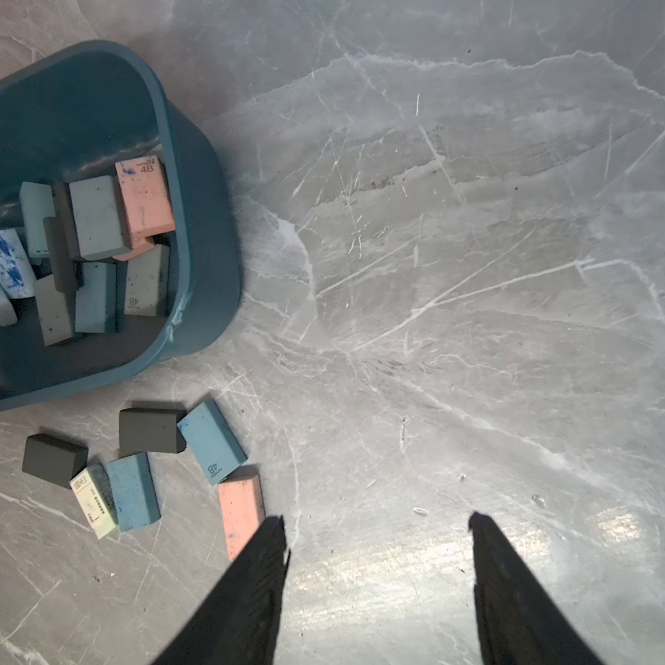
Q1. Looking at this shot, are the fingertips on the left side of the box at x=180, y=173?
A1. No

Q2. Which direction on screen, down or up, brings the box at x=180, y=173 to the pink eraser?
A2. down

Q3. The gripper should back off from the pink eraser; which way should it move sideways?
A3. right

